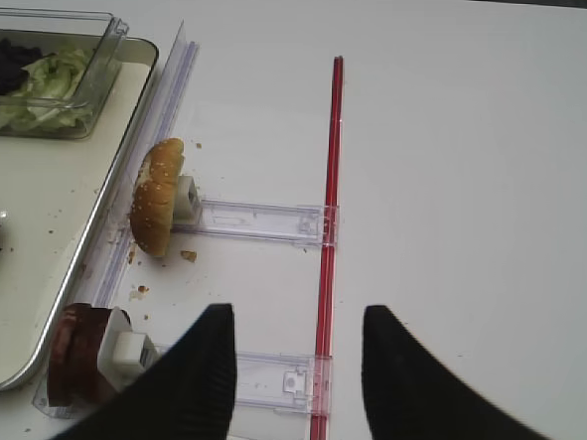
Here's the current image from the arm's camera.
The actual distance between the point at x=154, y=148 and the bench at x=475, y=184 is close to 28 centimeters.
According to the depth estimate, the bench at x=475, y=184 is 44 centimeters from the camera.
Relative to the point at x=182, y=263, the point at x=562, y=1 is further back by 28 centimeters.
